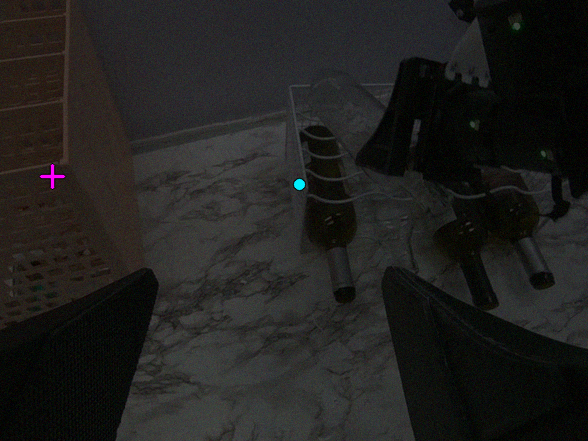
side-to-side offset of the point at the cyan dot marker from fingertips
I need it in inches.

1 right

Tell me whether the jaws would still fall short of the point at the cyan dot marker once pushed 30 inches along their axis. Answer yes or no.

no

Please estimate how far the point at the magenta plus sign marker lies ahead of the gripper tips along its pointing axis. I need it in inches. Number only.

6

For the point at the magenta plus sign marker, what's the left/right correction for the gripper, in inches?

7 left

